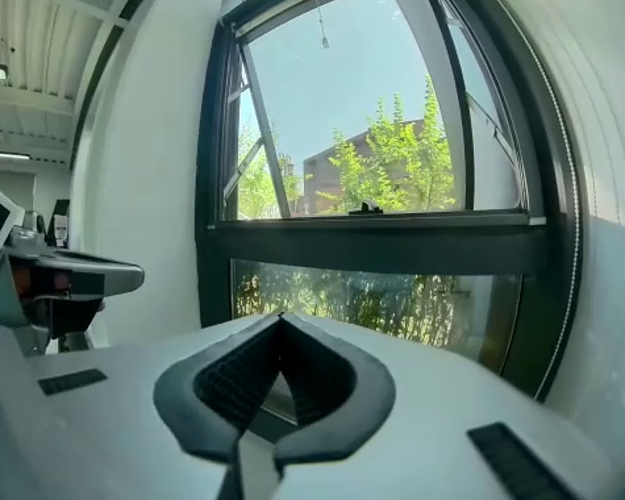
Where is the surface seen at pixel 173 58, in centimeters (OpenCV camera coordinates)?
(-37.1, -51.9, 31.2)

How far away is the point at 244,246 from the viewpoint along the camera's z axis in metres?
0.470

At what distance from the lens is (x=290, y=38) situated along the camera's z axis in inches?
18.25

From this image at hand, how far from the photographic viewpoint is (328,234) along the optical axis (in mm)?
377

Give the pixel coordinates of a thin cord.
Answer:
[324,25]

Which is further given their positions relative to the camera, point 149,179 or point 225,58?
point 225,58

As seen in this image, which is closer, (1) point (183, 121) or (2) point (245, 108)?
(1) point (183, 121)

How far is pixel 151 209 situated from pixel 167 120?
0.238 metres

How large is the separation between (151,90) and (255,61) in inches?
18.14

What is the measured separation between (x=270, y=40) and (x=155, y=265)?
862 millimetres

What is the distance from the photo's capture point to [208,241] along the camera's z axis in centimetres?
51.1

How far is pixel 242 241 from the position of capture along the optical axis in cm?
46.8

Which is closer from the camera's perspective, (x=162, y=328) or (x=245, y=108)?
(x=162, y=328)

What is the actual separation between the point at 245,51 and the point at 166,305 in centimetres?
90.8

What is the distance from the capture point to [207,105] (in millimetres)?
442

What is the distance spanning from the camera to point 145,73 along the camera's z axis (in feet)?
0.860

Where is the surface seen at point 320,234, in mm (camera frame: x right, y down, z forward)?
(15, -28, 384)

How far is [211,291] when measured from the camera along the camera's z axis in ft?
1.785
